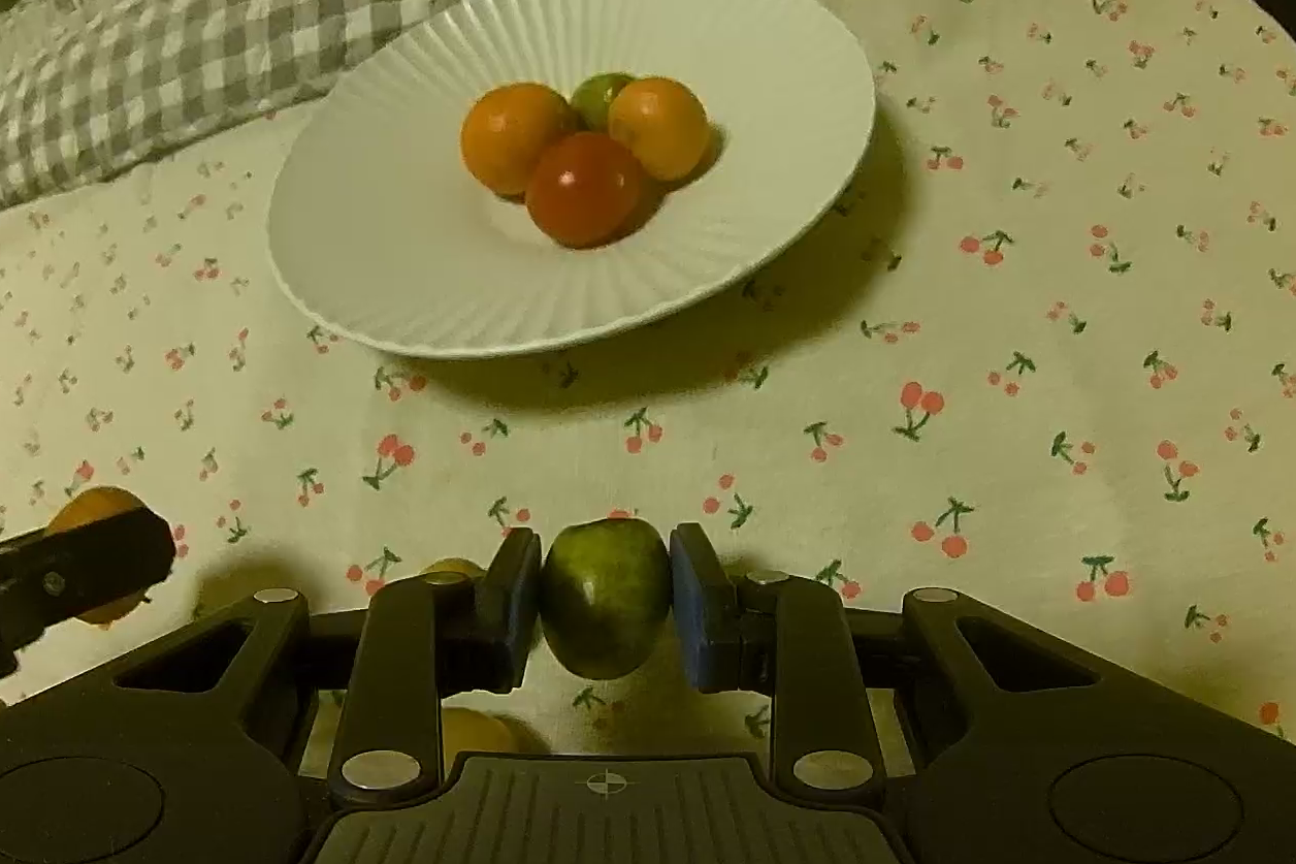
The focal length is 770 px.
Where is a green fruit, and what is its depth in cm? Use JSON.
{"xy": [605, 580], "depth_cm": 12.3}
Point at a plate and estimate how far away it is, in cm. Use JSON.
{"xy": [392, 245], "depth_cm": 25.5}
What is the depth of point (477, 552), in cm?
20.2
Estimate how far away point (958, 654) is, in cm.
7.3
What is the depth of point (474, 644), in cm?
9.3
